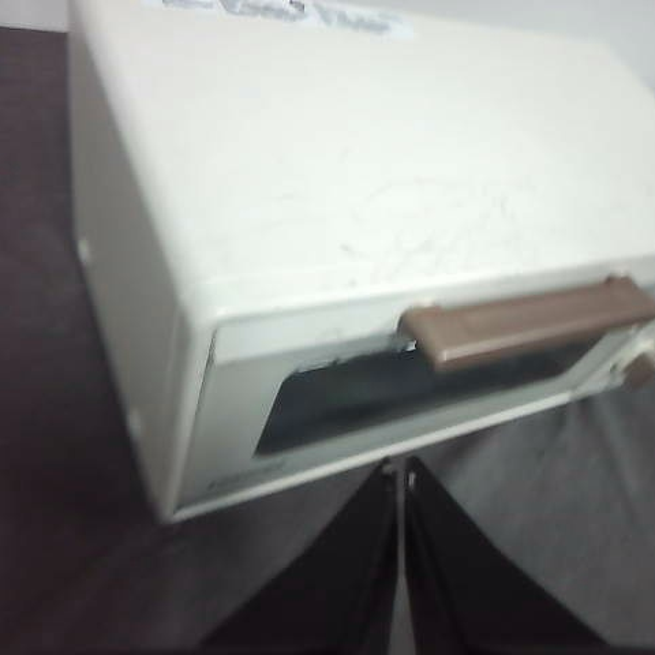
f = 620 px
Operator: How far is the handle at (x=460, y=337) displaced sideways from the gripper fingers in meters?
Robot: 0.023 right
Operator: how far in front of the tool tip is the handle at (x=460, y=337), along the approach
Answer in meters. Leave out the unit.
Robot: 0.110
